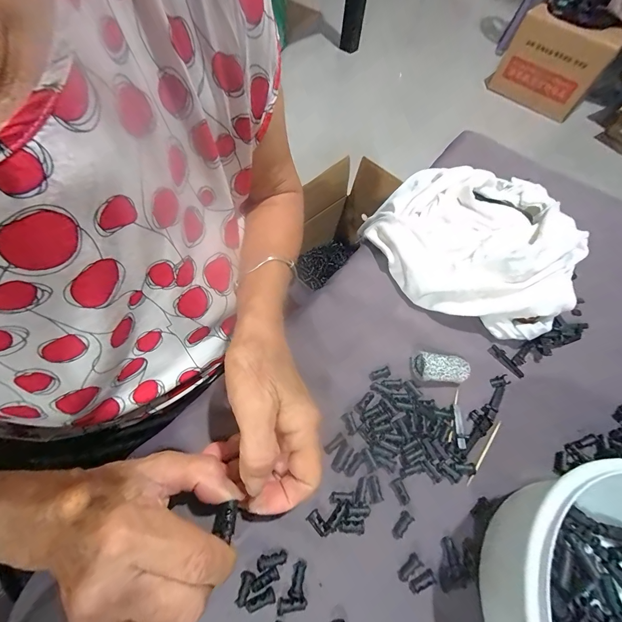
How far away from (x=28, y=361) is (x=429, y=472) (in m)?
0.28

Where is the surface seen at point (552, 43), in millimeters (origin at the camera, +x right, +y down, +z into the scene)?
(1040, -1153, 1334)

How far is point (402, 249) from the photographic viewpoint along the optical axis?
312 mm

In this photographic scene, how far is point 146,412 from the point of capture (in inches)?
11.42

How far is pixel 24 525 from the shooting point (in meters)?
0.17

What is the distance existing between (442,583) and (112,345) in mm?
276

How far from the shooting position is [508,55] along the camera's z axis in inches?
57.09

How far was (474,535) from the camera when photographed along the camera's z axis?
0.707ft

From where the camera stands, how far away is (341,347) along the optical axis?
0.28 m

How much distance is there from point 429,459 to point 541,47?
6.238 ft

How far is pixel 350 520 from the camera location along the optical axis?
21.5 cm

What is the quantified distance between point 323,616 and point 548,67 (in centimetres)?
204.1

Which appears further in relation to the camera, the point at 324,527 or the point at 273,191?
the point at 273,191

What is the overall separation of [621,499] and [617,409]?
0.09 metres

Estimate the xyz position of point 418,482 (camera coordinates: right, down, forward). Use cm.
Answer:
(8.1, 12.9, 23.4)

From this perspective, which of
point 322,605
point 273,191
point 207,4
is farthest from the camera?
point 273,191

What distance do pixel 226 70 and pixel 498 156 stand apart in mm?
433

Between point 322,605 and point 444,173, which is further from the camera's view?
point 444,173

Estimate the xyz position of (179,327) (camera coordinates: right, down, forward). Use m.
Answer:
(-0.112, 0.014, 0.262)

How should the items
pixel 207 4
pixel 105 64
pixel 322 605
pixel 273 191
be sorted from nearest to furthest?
pixel 105 64 < pixel 207 4 < pixel 322 605 < pixel 273 191

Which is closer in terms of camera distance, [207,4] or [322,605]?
[207,4]

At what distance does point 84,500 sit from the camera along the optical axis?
0.17 meters

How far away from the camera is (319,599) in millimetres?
196
